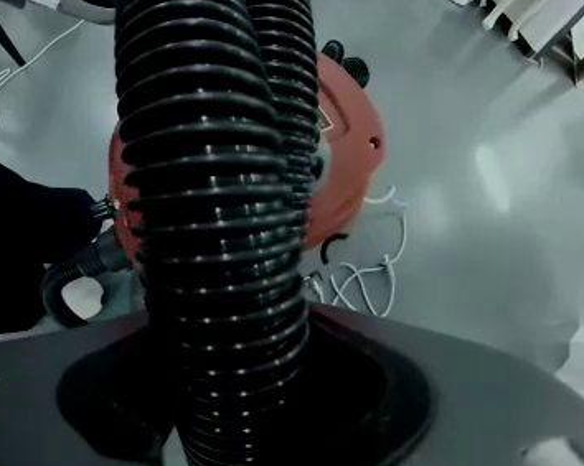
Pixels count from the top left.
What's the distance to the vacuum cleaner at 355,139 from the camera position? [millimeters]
222 mm

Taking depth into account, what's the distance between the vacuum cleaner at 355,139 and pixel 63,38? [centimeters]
120.0 cm

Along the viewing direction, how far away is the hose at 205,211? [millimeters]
69 mm

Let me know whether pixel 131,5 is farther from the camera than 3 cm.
Yes

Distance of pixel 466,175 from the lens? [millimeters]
867 mm

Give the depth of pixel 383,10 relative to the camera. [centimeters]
98.6 cm

